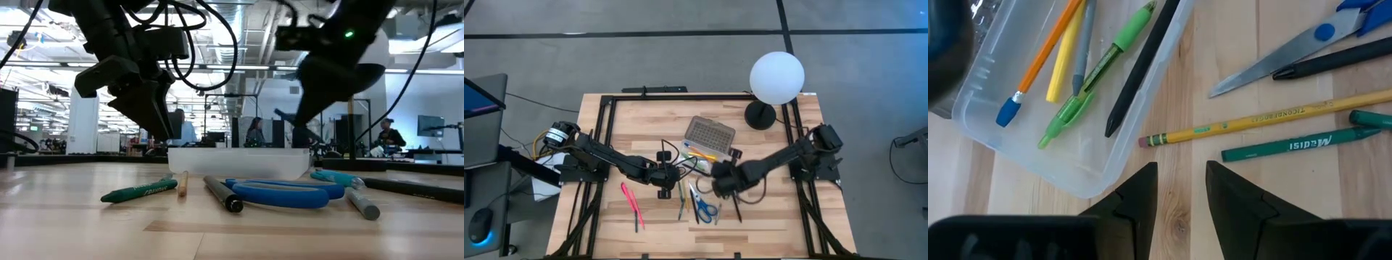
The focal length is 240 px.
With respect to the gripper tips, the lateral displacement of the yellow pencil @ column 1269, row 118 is 6 cm right.
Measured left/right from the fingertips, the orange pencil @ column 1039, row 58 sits 11 cm left.
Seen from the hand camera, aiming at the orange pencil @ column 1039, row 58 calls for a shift up.
